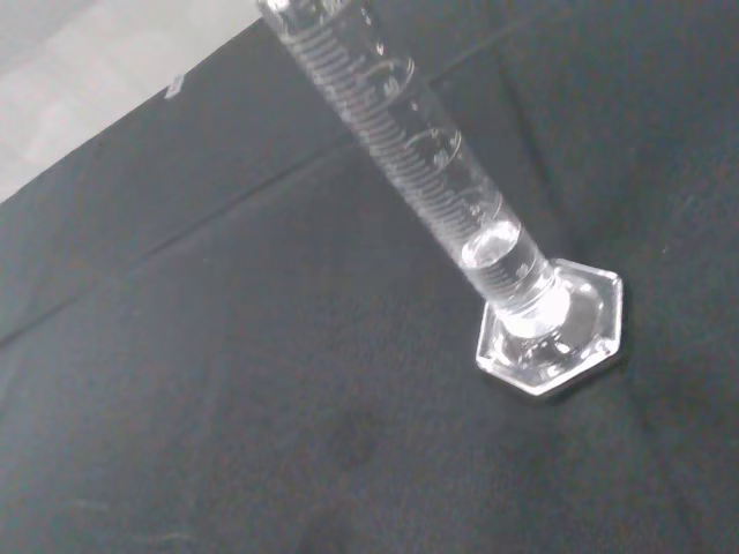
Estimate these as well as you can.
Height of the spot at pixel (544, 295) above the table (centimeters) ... 2.5
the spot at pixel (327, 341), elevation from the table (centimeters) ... 0.0
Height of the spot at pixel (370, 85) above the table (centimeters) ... 13.5
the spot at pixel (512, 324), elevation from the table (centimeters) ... 1.8
